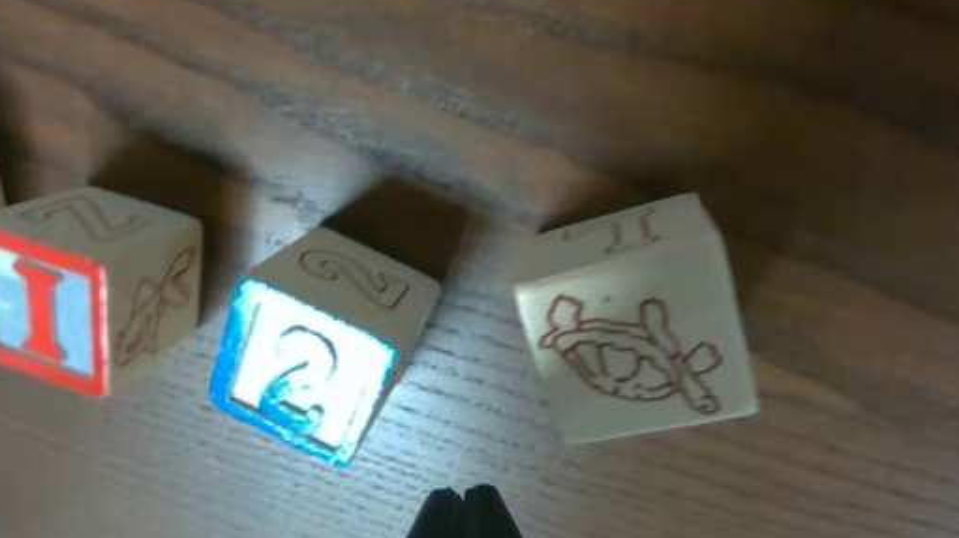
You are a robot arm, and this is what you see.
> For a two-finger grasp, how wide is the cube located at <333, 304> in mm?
Approximately 30 mm.
